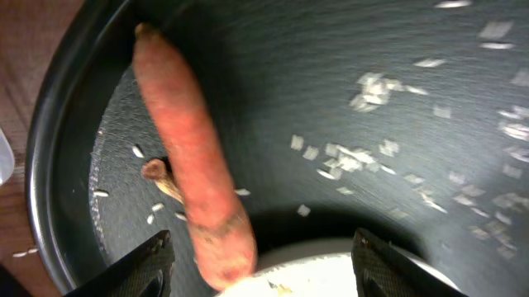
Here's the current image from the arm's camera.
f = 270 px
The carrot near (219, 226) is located 30 mm from the end effector's fingertips.
